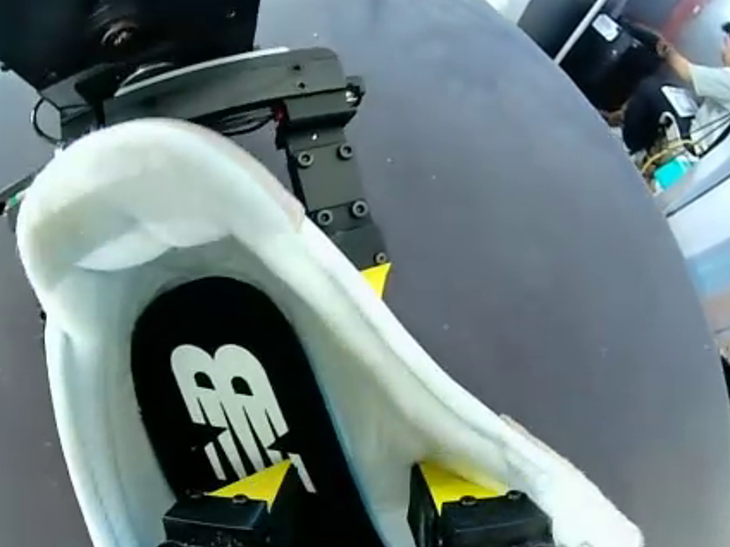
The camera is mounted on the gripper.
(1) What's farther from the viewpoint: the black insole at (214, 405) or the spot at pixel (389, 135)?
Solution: spot at pixel (389, 135)
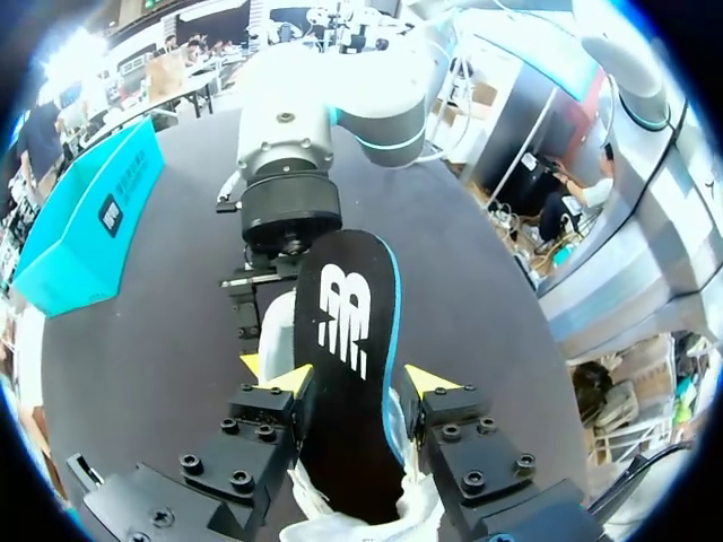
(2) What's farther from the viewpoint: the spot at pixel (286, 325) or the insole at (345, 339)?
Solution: spot at pixel (286, 325)
